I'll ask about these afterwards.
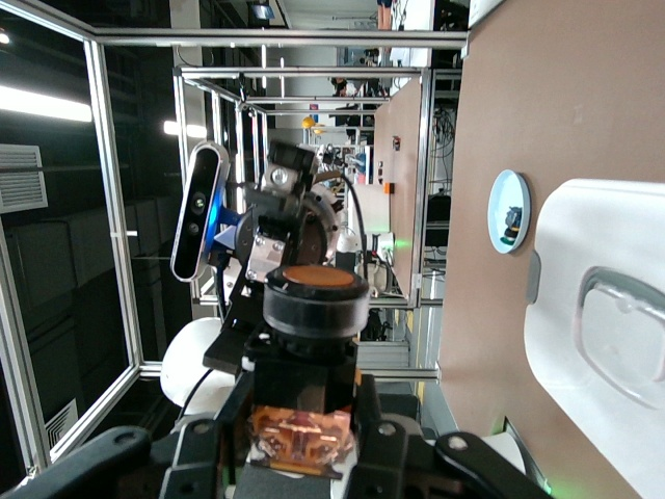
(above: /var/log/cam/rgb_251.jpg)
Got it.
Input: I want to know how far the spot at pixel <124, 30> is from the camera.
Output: The depth is 48.2 inches.
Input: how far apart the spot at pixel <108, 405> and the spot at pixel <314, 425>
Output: They're about 60.7 inches apart.
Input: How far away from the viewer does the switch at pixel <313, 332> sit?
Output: About 4.9 inches.
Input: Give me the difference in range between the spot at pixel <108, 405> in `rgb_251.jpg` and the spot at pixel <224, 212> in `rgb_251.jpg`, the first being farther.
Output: About 40.7 inches.
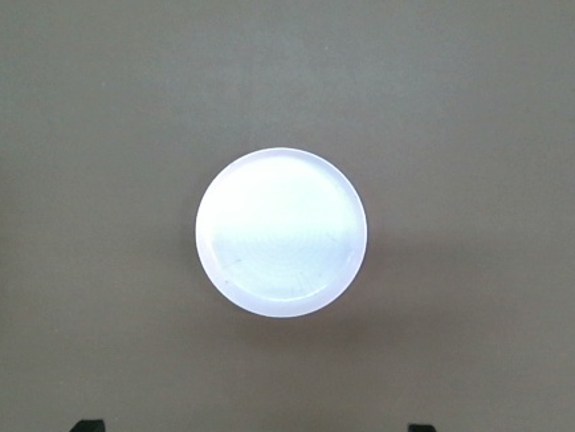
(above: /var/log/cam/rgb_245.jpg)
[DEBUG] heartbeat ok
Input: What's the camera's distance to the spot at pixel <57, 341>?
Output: Around 23.6 inches.
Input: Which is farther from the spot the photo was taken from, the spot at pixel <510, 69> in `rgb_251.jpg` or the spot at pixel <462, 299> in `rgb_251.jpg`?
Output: The spot at pixel <462, 299> in `rgb_251.jpg`.
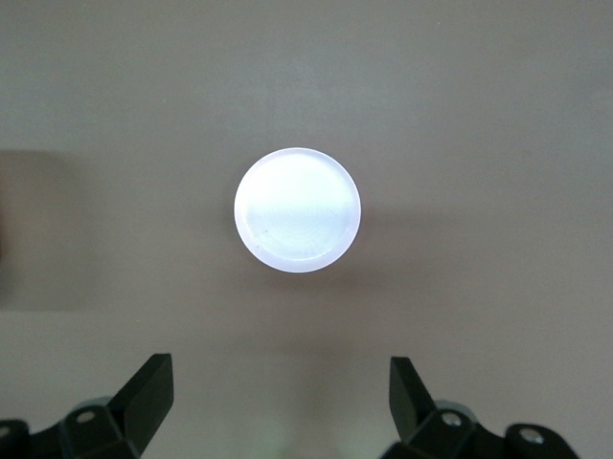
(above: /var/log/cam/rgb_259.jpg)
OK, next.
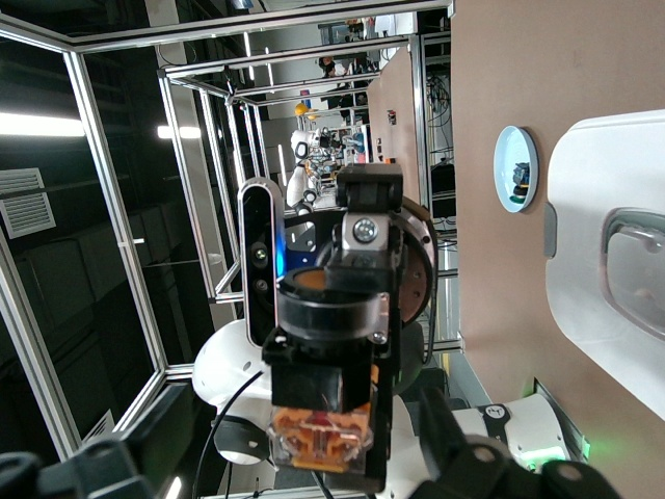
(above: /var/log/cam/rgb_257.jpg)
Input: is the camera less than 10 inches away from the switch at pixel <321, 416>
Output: yes
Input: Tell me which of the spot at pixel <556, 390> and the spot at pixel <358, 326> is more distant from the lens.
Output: I'd go with the spot at pixel <556, 390>.
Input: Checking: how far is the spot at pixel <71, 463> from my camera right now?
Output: It's 4.1 inches away.
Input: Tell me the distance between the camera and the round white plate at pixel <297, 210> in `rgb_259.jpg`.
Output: It's about 21.8 inches away.
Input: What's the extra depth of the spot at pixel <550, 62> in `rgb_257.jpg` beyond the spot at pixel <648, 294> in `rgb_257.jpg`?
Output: Roughly 14.9 inches farther from the camera.
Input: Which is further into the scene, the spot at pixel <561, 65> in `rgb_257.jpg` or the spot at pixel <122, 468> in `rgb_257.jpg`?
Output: The spot at pixel <561, 65> in `rgb_257.jpg` sits farther back.
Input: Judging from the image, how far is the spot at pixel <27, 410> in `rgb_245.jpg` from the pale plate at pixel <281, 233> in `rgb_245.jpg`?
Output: About 15.0 inches, straight-line.
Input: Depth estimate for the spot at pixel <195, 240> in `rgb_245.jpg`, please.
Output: That's 22.8 inches.
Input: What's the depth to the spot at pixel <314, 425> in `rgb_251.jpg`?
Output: Depth: 5.2 inches.
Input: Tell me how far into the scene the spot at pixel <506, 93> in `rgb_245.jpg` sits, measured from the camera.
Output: Somewhere near 21.4 inches.
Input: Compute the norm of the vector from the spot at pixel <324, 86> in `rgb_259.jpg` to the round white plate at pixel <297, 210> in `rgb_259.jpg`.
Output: Straight line: 7.1 inches.
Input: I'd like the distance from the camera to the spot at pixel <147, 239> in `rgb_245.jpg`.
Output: The camera is 22.8 inches from the spot at pixel <147, 239> in `rgb_245.jpg`.
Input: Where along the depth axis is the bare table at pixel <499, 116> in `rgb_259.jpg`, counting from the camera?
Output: Looks like 20.6 inches.
